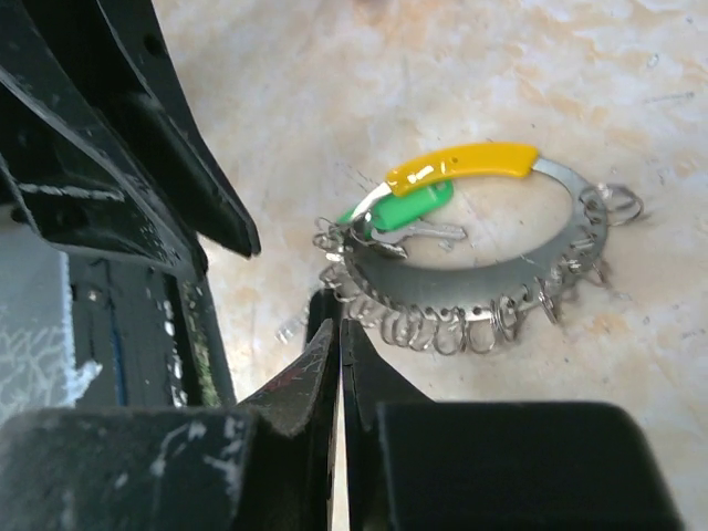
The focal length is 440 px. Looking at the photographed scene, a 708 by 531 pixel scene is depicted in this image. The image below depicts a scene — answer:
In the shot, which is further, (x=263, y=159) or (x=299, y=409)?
(x=263, y=159)

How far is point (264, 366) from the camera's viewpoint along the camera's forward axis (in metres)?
0.272

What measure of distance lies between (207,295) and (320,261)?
0.372ft

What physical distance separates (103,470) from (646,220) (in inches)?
8.62

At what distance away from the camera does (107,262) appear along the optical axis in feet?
1.241

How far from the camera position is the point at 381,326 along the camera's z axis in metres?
0.239

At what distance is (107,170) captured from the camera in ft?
0.436

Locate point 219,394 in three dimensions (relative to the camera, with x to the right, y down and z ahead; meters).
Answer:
(-0.095, 0.089, 0.307)

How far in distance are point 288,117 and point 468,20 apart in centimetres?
13.7

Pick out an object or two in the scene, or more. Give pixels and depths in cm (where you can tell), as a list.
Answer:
- keyring (476, 282)
- green key (404, 208): 24.3 cm

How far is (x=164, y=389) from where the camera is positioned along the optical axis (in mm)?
309

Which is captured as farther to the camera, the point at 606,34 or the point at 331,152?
the point at 331,152

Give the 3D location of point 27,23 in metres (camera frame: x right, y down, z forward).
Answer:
(-0.097, -0.073, 0.127)

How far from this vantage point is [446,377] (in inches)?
8.46

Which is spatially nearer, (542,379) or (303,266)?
(542,379)

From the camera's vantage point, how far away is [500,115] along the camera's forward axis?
0.236 m

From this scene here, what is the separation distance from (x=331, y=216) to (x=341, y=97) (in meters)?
0.087

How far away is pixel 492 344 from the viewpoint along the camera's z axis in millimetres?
208
